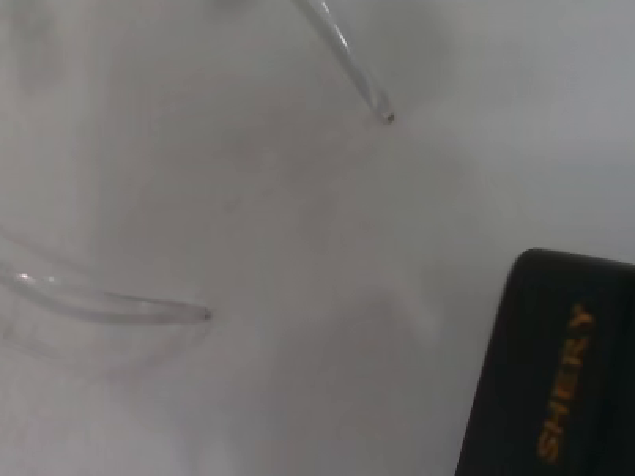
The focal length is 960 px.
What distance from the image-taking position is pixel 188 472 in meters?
0.29

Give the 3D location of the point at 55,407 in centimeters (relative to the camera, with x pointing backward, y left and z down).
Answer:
(-30.7, 8.2, 5.3)

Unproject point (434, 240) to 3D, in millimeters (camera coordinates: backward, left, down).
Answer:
(-270, -33, 1)

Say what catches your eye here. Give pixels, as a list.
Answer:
- case lid (585, 434)

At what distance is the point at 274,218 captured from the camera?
287 mm

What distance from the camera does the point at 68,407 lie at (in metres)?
0.30

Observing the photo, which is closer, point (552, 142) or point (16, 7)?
point (552, 142)

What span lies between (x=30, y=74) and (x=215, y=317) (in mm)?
103

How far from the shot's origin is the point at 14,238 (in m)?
0.32

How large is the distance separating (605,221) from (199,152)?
12.2cm

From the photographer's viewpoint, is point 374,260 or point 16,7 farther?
point 16,7

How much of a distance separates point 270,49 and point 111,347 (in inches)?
4.12

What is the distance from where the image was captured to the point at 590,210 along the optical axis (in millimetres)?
257

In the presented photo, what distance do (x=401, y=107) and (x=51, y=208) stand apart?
0.388ft

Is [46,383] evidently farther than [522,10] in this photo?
Yes

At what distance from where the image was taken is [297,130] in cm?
28.6

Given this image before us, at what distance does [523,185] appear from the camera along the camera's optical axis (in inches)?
10.35

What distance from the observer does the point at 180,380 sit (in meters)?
0.29
